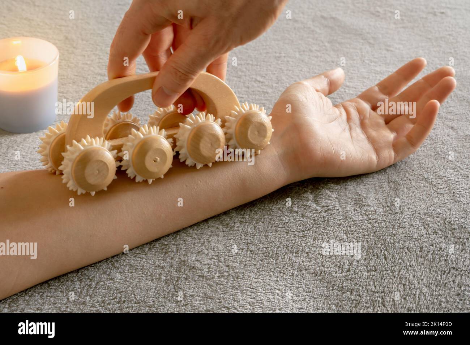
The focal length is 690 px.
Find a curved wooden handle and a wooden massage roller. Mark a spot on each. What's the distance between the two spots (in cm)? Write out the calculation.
Curved wooden handle: pixel (139, 84), depth: about 57.9 cm
Wooden massage roller: pixel (152, 139), depth: about 57.3 cm
Difference across the image: about 4.8 cm
Depth difference = 57.9 - 57.3 = 0.6 cm
Straight-line distance = sqrt(difference across the image^2 + depth difference^2) = sqrt(4.8^2 + 0.6^2) = 4.8 cm
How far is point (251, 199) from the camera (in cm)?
64.5
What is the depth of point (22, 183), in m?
0.579
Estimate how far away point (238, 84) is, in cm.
85.1
